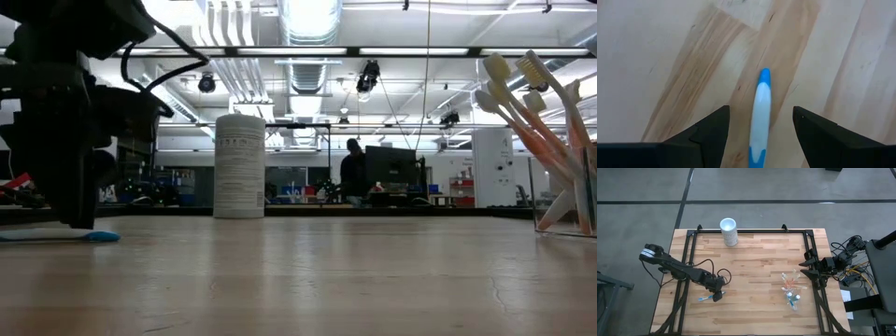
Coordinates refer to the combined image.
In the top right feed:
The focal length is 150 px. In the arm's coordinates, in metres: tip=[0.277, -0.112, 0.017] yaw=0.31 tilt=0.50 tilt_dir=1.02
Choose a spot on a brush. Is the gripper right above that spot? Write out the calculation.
Brush: pixel (761, 107)
Going straight down, the gripper lands at: (758, 110)
Gap right in the picture ≈ 0.002 m
Gap up in the picture ≈ 0.002 m
Picture right, in the arm's axes = (cos(yaw), sin(yaw)) = (cos(0.31), sin(0.31)) = (0.952, 0.305)
Picture up, in the arm's axes = (-sin(yaw), cos(yaw)) = (-0.305, 0.952)
Move = gap right × picture right + gap up × picture up = 0.002 × (0.952, 0.305) + 0.002 × (-0.305, 0.952) = (0.001, 0.003) m
New position = tip + move = (0.277, -0.112) + (0.001, 0.003) = (0.278, -0.109) m
Distance to move = √(0.001² + 0.003²) = 0.003 m
Lined up (within 0.02 m)? 0.003 < 0.02, so yes
